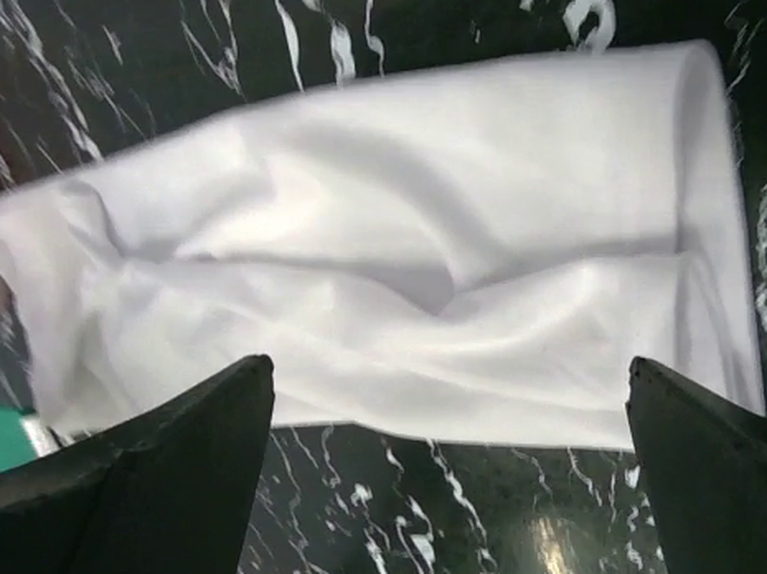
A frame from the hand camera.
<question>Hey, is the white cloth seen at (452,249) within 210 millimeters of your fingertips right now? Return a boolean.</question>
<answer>true</answer>
